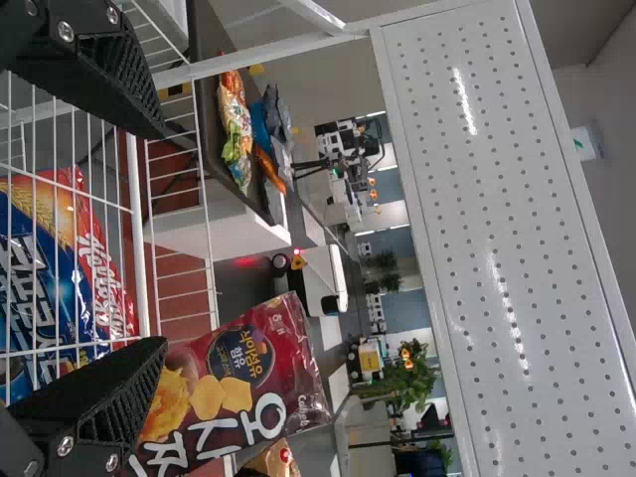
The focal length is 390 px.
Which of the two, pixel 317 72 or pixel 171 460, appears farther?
pixel 317 72

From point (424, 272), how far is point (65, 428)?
0.373 m

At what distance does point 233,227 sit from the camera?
6.189 ft

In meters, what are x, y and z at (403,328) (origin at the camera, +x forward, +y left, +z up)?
(6.806, -1.415, -1.608)

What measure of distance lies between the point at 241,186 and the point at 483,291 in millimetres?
1147

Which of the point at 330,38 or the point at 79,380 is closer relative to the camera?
the point at 79,380

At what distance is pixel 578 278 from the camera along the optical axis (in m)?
0.398

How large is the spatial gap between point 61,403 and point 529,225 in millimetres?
428

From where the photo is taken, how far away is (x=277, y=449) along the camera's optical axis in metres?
0.400

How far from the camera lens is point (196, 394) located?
1.213 feet

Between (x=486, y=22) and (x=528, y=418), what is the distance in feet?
1.458

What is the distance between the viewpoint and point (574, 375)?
1.257 feet

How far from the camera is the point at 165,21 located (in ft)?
6.555

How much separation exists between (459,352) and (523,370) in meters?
0.063

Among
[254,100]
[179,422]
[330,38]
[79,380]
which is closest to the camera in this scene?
[79,380]

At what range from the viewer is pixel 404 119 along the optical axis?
18.02 inches

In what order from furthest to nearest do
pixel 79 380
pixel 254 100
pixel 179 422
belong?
pixel 254 100, pixel 179 422, pixel 79 380

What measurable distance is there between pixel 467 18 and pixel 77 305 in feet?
1.788

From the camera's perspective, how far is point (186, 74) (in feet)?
1.730

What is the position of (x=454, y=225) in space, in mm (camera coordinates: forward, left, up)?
(428, -145, 12)

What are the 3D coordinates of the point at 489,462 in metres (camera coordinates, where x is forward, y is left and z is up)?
(0.379, -0.163, -0.222)

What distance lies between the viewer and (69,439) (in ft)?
0.306

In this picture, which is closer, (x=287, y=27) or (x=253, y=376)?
(x=253, y=376)
